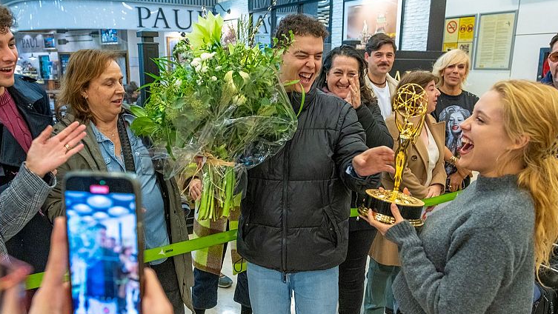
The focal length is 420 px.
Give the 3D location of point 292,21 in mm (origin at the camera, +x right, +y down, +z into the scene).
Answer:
(57, -583, 1845)

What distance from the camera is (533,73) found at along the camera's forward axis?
6661 millimetres

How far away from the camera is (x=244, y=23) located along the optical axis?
166cm

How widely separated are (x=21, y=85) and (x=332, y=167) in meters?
1.46

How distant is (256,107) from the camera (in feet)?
5.05

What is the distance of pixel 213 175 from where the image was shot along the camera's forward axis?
62.1 inches

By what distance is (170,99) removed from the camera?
1.51 metres

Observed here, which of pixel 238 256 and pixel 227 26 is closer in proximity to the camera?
pixel 227 26

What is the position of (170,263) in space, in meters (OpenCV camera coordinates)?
(-0.51, 0.50, 1.99)

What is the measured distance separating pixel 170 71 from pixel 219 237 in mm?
795

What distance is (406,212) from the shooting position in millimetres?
1571

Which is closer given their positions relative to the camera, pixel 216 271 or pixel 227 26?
pixel 227 26

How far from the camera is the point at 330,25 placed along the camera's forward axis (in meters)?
10.0

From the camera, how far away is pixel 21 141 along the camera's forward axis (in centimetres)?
176

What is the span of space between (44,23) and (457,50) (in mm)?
10468

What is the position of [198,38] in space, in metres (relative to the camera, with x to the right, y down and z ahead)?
(-0.30, -0.44, 1.57)

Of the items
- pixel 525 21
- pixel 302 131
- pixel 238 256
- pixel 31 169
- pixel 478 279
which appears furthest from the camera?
pixel 525 21

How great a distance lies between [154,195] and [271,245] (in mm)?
576

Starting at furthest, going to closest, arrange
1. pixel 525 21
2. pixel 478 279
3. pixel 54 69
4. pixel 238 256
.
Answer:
pixel 54 69 > pixel 525 21 > pixel 238 256 > pixel 478 279

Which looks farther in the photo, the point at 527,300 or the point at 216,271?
the point at 216,271

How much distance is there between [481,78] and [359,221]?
612cm

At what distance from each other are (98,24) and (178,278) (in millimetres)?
10274

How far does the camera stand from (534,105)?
1.29 metres
